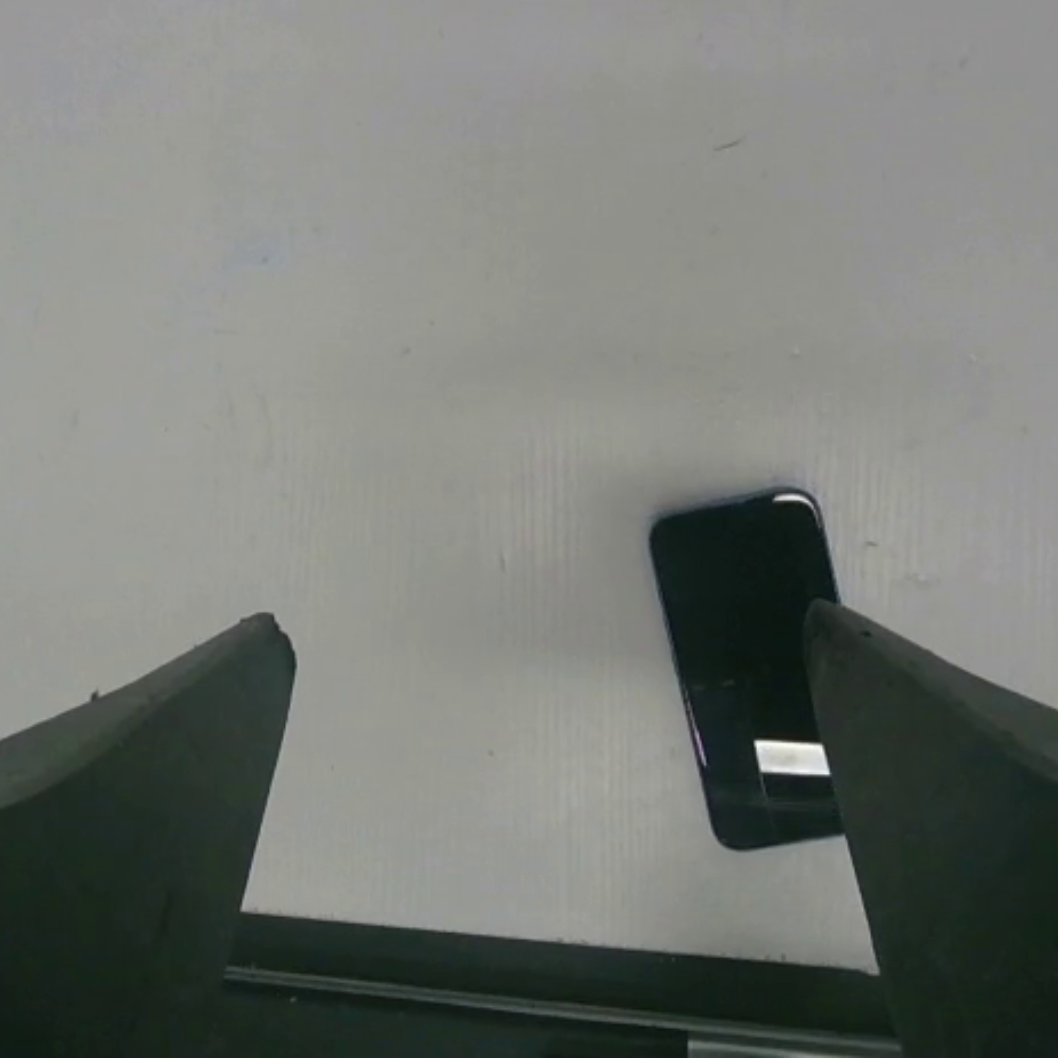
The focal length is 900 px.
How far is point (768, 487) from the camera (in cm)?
38.9
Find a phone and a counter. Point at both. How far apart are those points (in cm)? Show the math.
Phone: pixel (748, 659), depth ≈ 38.6 cm
Counter: pixel (396, 305), depth ≈ 40.4 cm
Gap across the image ≈ 22.1 cm
Depth gap = 40.4 − 38.6 = 1.8 cm
Straight-line distance = √(gap across the image² + depth gap²) = √(22.1² + 1.8²) = 22.2 cm
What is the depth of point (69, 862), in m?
0.082
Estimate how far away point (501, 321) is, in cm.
39.9
